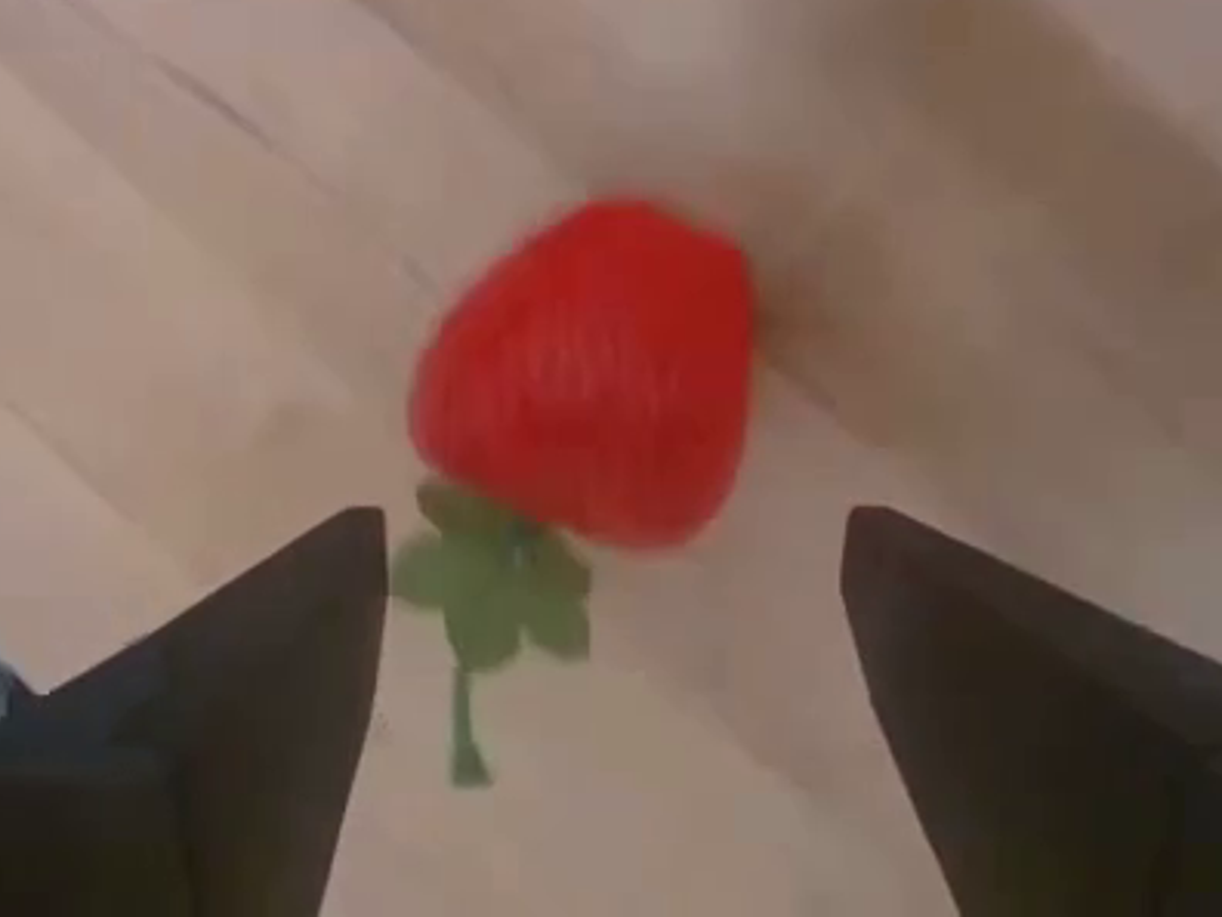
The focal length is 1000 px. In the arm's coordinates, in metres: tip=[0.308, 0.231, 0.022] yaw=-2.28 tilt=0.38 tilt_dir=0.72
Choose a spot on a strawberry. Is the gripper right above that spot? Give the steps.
Strawberry: pixel (584, 375)
Where the gripper would land: (640, 524)
Offset right in the image: about -0.007 m
Offset up in the image: about 0.017 m
Image right, in the arm's axes = (cos(yaw), sin(yaw)) = (cos(-2.28), sin(-2.28)) = (-0.651, -0.759)
Image up, in the arm's axes = (-sin(yaw), cos(yaw)) = (0.759, -0.651)
Move = offset right * image right + offset up * image up = -0.007 * (-0.651, -0.759) + 0.017 * (0.759, -0.651) = (0.017, -0.006) m
New position = tip + move = (0.308, 0.231) + (0.017, -0.006) = (0.325, 0.225) m
Distance to move = sqrt(0.017^2 + (-0.006)^2) = 0.018 m
Lined up (within 0.02 m)? 0.018 < 0.02, so yes
